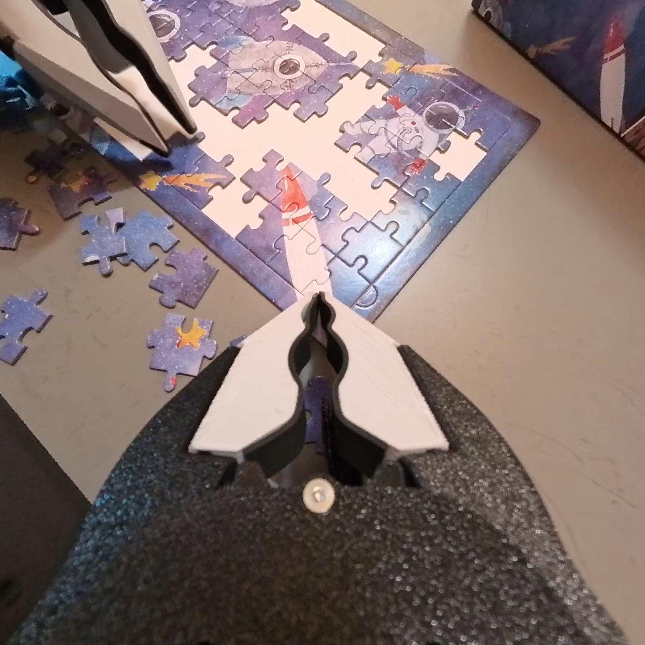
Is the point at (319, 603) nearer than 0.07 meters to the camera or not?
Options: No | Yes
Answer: Yes
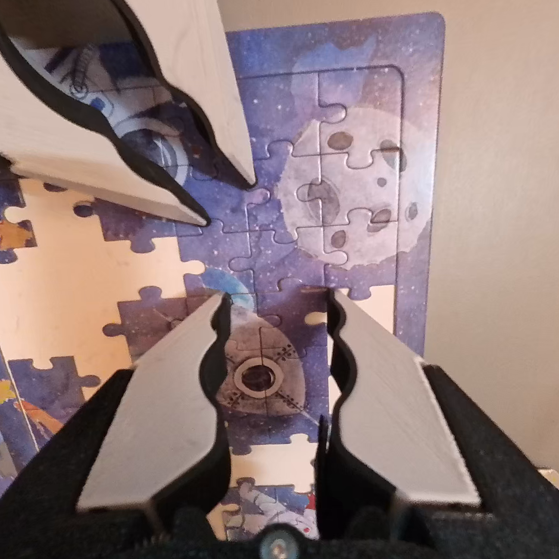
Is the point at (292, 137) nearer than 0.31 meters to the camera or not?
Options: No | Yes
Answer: Yes
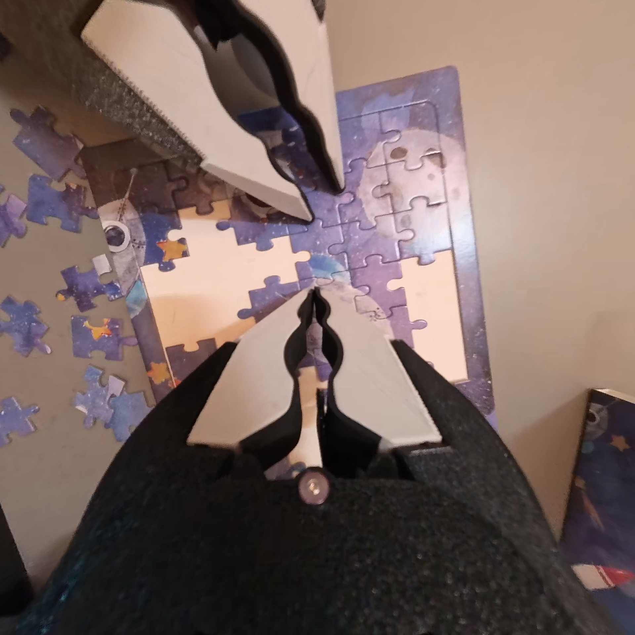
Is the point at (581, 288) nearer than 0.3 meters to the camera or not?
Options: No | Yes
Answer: Yes
